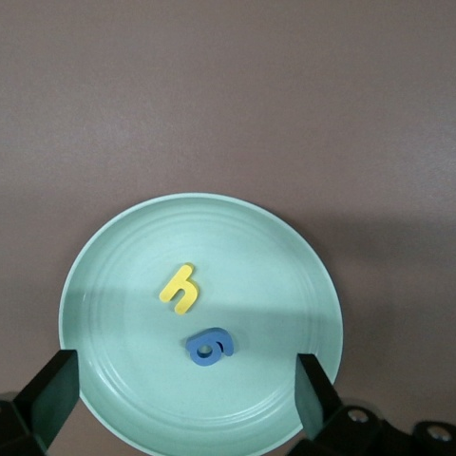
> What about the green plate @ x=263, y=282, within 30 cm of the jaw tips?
Yes
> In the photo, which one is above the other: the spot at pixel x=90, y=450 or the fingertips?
The fingertips
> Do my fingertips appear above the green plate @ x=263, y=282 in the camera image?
No
